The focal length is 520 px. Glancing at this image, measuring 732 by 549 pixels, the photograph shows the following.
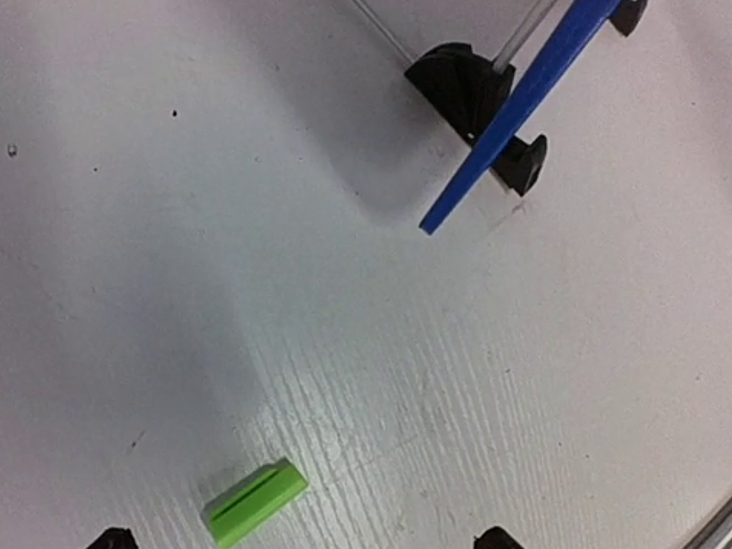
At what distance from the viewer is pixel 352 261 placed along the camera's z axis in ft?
0.668

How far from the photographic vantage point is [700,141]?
301 mm

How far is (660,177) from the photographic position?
0.279m

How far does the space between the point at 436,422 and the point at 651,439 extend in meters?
0.149

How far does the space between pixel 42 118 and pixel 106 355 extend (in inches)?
3.66

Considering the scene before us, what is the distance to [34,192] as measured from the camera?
0.530 ft

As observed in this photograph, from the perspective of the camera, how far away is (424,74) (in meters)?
0.212

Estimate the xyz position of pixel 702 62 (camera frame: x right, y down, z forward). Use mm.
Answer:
(255, -158, 316)

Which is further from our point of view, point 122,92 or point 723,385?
point 723,385

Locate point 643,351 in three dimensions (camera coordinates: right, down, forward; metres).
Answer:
(0.155, 0.041, 0.262)

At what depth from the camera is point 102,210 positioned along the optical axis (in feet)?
0.560

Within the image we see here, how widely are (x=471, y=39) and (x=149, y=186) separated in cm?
16.6

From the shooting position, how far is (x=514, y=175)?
0.221 metres

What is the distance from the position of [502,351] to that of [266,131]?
0.137m

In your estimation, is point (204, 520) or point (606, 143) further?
point (606, 143)

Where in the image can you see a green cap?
[255,500]

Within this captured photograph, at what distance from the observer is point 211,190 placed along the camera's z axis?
0.610ft

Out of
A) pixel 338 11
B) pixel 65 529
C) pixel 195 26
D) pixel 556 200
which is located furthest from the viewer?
pixel 556 200
